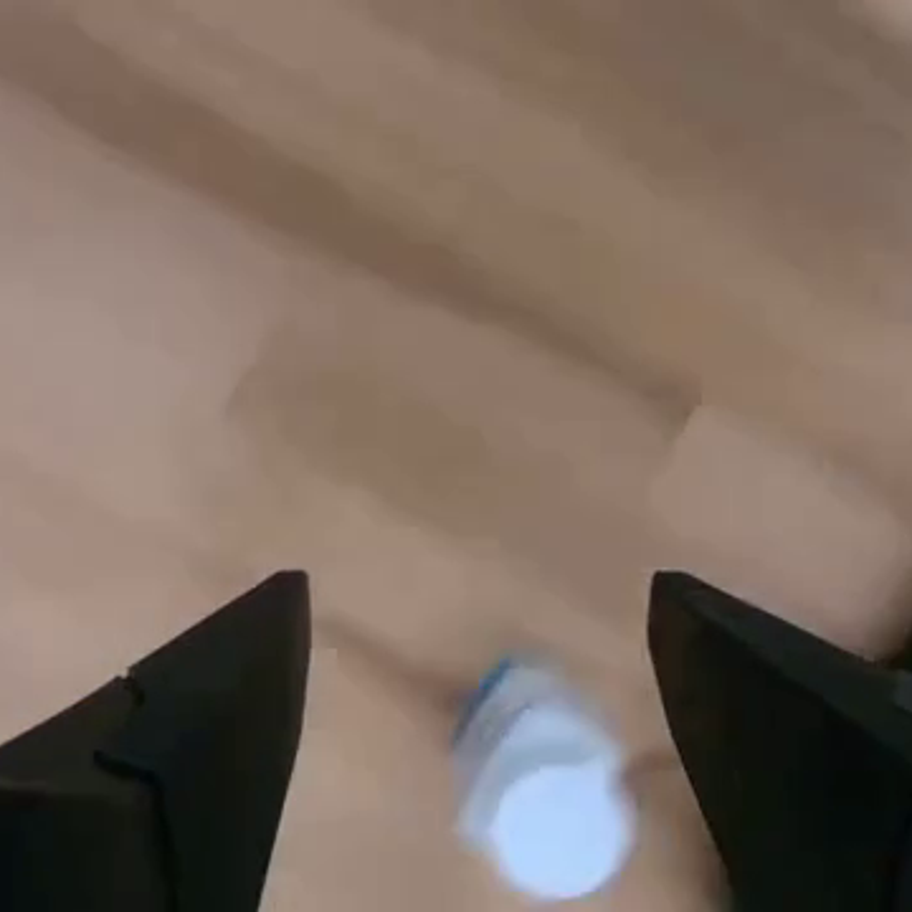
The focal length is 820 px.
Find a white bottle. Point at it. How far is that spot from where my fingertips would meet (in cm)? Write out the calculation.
Where the fingertips would meet: pixel (491, 602), depth: about 10.9 cm
White bottle: pixel (545, 799), depth: about 22.6 cm
Forward = object depth - fingertip depth = 22.6 - 10.9 = 11.7 cm
Right of the fingertips: about 2.7 cm
Down from the fingertips: about 7.4 cm
Straight-line distance = sqrt(forward^2 + right^2 + down^2) = sqrt(11.7^2 + 2.7^2 + 7.4^2) = 14.1 cm
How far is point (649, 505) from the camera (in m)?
0.308
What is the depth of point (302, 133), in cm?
29.4
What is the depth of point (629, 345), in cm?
30.4
